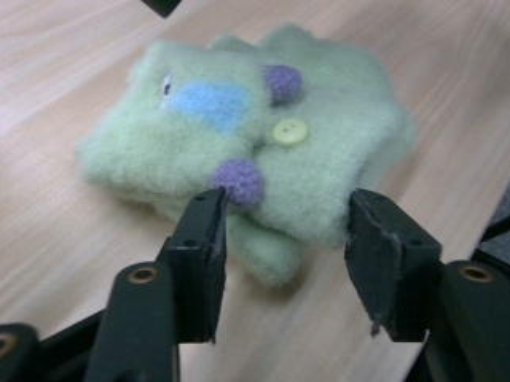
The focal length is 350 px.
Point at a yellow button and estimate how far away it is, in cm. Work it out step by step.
Location: (290, 131)
Edges: (273, 132), (306, 132)
Span in the image = 306 - 273 = 33 px
Physical span ≈ 1.1 cm
Distance = focal length * physical span / span in the image = 350 * 1.1 / 33 = 11.7 cm
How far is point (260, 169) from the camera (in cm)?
11.4
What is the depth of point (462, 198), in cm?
14.4
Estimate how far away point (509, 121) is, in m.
0.164
